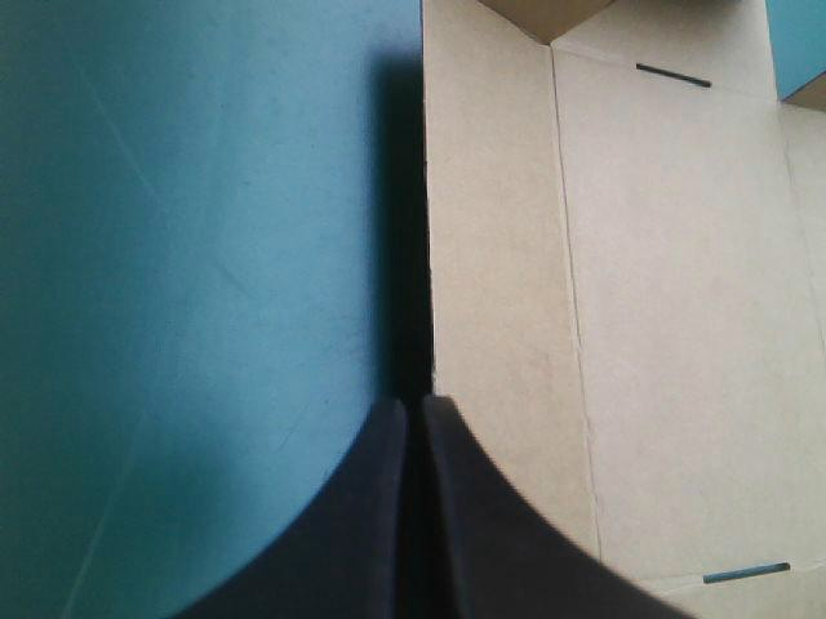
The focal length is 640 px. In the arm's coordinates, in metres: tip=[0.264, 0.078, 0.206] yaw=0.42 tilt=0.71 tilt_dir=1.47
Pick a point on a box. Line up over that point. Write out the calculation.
Box: pixel (645, 297)
Spot straight below the gripper: (271, 441)
Gap right in the image ≈ 0.195 m
Gap up in the image ≈ 0.067 m
Image right, in the arm's axes = (cos(yaw), sin(yaw)) = (cos(0.42), sin(0.42)) = (0.913, 0.408)
Image up, in the arm's axes = (-sin(yaw), cos(yaw)) = (-0.408, 0.913)
Move = gap right × image right + gap up × image up = 0.195 × (0.913, 0.408) + 0.067 × (-0.408, 0.913) = (0.151, 0.141) m
Goal = tip + move = (0.264, 0.078) + (0.151, 0.141) = (0.415, 0.219) m
Length of the move = √(0.151² + 0.141²) = 0.207 m
Lined up before the move (within 0.02 m)? 0.207 ≥ 0.02, so no
